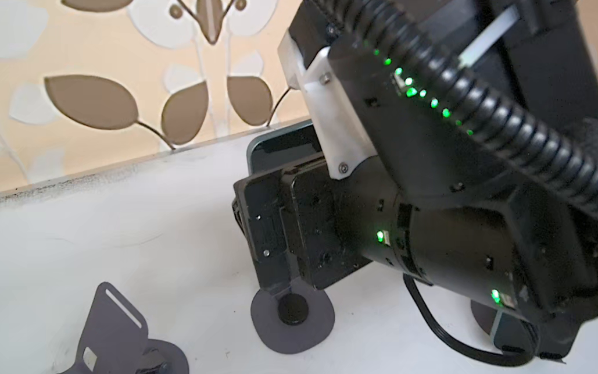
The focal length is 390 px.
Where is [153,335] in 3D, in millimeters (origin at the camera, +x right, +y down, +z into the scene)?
(-141, 134, 380)

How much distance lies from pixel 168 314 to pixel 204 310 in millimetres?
36

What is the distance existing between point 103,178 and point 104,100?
0.321 feet

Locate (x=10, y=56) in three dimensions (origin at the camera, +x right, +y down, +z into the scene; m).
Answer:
(-0.331, -0.140, 0.454)

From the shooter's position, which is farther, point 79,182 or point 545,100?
point 79,182

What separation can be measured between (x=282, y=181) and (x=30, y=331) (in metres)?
0.325

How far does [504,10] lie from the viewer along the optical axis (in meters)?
0.100

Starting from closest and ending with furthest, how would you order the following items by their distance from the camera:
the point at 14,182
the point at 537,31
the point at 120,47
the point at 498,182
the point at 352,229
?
the point at 537,31 < the point at 498,182 < the point at 352,229 < the point at 120,47 < the point at 14,182

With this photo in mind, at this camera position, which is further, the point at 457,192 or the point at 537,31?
the point at 457,192

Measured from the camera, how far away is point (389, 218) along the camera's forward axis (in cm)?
18.3

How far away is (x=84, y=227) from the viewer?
0.475 m

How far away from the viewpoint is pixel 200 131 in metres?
0.622

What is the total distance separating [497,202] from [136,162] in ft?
1.789

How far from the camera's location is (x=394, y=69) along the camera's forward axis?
0.270ft

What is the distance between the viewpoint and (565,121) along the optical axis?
0.366ft

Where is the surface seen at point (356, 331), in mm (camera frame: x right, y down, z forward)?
(58, 135, 390)

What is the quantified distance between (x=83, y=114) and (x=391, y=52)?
54.5 cm

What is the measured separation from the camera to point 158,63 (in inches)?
21.05

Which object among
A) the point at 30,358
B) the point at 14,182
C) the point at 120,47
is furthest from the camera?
the point at 14,182

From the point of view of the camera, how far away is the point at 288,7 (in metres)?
0.575

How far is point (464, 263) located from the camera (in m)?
0.149

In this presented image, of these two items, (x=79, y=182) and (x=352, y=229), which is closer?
(x=352, y=229)

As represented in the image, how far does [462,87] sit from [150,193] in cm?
50.0
